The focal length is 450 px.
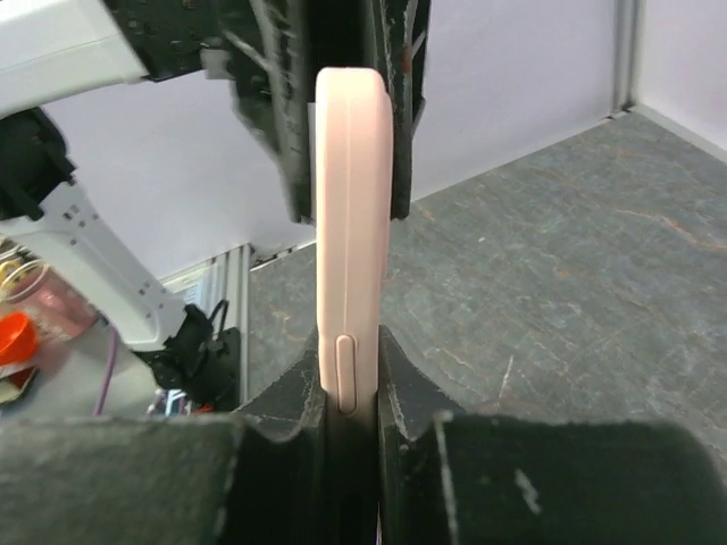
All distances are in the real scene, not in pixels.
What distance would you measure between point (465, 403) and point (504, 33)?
1.825ft

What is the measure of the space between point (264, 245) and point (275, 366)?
311 mm

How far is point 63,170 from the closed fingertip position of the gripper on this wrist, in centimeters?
36.1

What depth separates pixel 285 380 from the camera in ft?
0.318

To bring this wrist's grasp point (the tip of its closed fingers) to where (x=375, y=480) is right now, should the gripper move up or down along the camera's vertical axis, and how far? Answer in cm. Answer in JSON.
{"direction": "down", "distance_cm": 2.4}

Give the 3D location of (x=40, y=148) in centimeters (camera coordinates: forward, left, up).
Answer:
(36.0, 26.4, 10.3)

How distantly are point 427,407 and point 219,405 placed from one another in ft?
1.827

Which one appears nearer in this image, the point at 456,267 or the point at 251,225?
the point at 456,267

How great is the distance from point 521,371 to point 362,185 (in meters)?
0.459

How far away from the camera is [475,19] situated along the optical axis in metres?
0.656

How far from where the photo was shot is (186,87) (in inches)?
25.51

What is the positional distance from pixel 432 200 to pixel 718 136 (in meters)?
0.408

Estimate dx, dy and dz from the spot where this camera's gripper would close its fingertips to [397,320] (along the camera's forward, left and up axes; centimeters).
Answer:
(44.6, -4.9, -4.3)

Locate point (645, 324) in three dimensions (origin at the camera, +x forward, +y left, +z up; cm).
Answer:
(47.2, -30.5, -5.5)

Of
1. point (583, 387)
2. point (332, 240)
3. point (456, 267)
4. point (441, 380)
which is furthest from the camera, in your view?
point (456, 267)

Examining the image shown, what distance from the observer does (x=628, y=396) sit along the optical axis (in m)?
0.429

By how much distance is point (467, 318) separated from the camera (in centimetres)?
55.7

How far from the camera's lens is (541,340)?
503 millimetres

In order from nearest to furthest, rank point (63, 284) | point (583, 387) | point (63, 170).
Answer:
point (63, 170)
point (583, 387)
point (63, 284)

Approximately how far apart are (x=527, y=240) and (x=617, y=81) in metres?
0.376

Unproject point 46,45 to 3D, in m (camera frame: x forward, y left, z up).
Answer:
(0.246, 0.177, 0.127)

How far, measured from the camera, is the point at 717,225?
20.60 inches

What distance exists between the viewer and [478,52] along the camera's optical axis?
0.688 m

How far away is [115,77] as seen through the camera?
0.250 metres

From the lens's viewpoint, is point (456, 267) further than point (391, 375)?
Yes

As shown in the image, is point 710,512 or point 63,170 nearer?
point 710,512

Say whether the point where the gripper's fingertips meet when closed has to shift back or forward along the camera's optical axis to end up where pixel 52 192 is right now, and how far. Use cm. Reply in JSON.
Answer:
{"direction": "forward", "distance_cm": 22.5}
